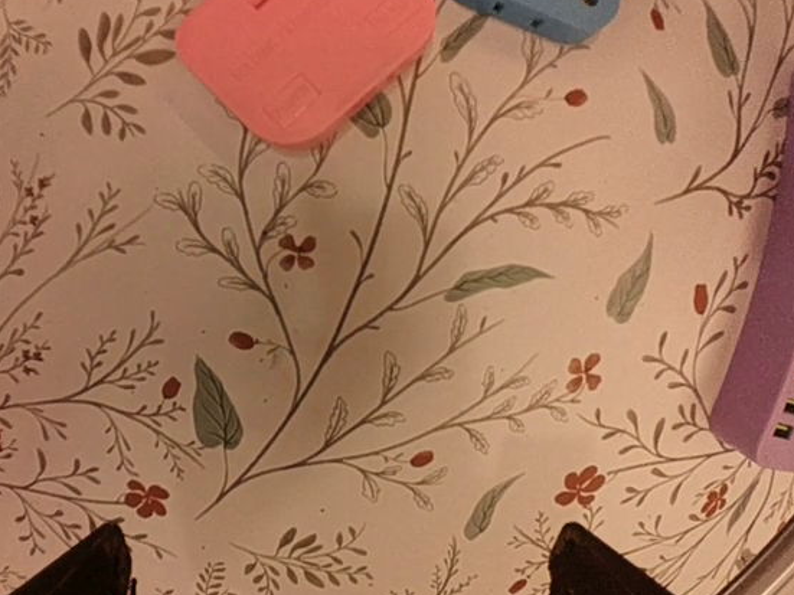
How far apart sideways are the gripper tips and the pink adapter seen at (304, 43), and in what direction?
left 0.010 m
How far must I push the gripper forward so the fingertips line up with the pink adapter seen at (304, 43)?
0.076 m
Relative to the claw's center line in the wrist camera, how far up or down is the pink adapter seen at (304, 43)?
up 0.101 m
